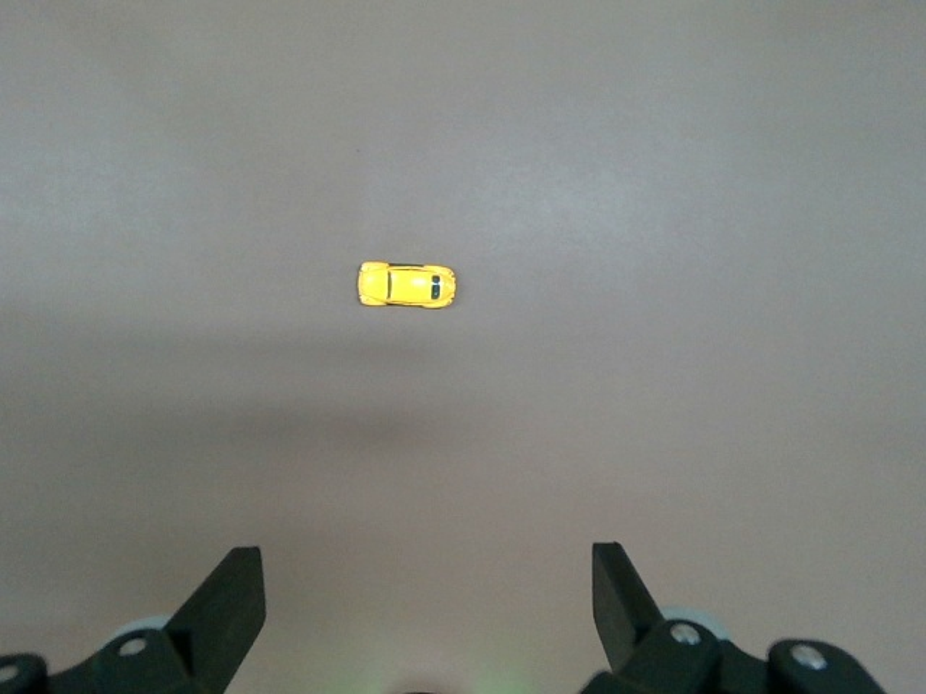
Is the yellow beetle car near column 384, row 282 rightward of where the gripper currently is? Write 1 for yes and 0 for no.
0

Report the distance the yellow beetle car near column 384, row 282 lies ahead of the fingertips along the gripper's heading.
43.2 centimeters.

